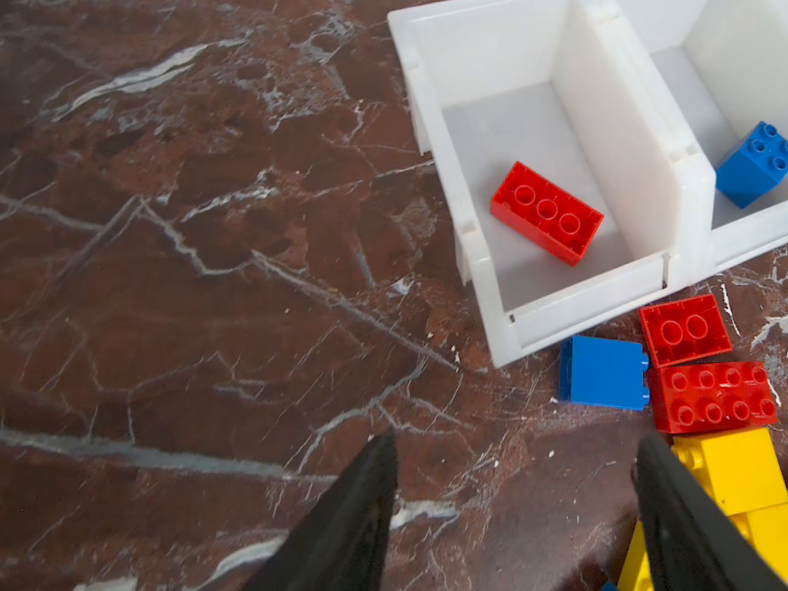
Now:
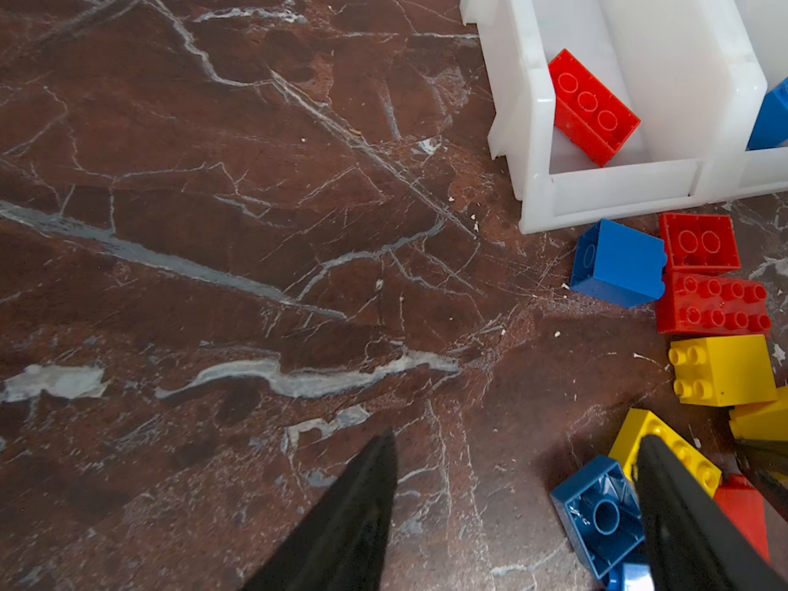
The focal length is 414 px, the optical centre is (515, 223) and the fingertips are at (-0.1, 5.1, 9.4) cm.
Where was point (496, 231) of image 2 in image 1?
[477, 357]
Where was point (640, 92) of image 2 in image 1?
[603, 176]
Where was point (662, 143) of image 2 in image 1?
[632, 226]
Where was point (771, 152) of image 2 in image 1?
[745, 222]
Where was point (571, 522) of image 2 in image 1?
out of view
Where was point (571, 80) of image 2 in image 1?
[528, 192]
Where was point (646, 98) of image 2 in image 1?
[609, 182]
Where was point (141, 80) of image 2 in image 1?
[142, 291]
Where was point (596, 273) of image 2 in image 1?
[572, 397]
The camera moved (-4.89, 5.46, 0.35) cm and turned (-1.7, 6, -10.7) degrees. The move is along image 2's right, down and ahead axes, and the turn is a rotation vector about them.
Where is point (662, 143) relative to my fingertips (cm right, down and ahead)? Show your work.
Same point in image 1: (632, 226)
Lens distortion: small
Without the rotation = (632, 226) rotated by (1.7, -6, 10.7) degrees = (585, 231)
Parallax in y = 231 - 143 = 88 px
Pixels from centre = 231 - 223 = 8 px
Depth = (focal length * move down - pixels from centre * move ahead) / parallax = (414 * 5.46 - 8 * 0.35) / 88 = (2260.44 - 2.8) / 88 = 2257.64 / 88 = 25.7 cm
Right of the camera ≈ 9.1 cm
Down from the camera ≈ -4.7 cm
From the fingertips = (right, down, depth) - fingertips = (9.1, -4.7, 25.7) - (-0.1, 5.1, 9.4) = (9.2, -9.8, 16.3) cm
Between the fingers? no
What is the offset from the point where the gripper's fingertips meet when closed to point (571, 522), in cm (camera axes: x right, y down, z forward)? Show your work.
Same point in image 1: out of view, so can't triangulate
Depth by eye ≈ 18.3 cm
Right of the camera ≈ 2.5 cm
Down from the camera ≈ 12.4 cm
From the fingertips = (right, down, depth) - fingertips = (2.5, 12.4, 18.3) - (-0.1, 5.1, 9.4) = (2.6, 7.3, 8.9) cm
Between the fingers? no
